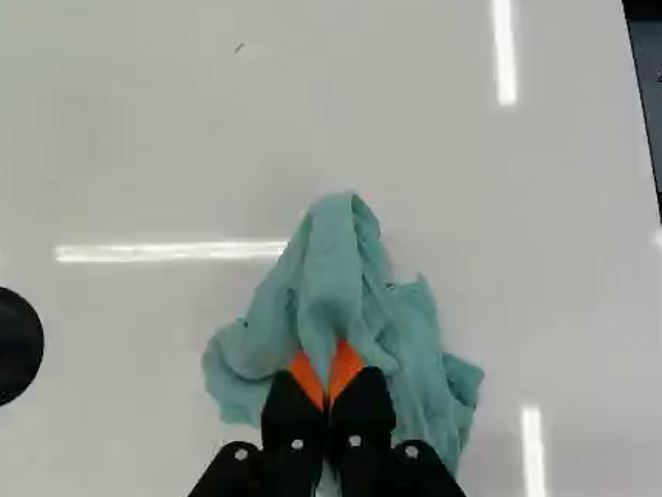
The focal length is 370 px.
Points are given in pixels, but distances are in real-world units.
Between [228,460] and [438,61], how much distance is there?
306 mm

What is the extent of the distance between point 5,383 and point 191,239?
162 millimetres

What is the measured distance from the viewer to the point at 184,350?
0.251m

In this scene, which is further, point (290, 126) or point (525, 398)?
point (290, 126)

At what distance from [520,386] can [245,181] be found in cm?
24.6

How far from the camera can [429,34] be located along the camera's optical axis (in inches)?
12.10

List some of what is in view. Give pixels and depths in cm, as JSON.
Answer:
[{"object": "towel", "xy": [348, 287], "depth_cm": 19.0}]

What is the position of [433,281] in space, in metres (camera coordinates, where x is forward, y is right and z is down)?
(0.267, 0.074, 0.025)

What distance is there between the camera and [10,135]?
0.925ft

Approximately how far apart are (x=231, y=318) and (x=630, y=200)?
0.307 metres

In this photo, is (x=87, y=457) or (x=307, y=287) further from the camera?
(x=87, y=457)

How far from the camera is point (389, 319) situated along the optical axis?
21.2cm

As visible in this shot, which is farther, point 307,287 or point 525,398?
point 525,398

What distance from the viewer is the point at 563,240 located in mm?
276

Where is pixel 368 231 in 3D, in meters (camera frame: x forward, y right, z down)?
(0.229, 0.023, -0.009)

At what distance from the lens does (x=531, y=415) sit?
0.813 feet

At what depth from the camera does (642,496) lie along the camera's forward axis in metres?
0.239

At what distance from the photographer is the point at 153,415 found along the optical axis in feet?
0.786
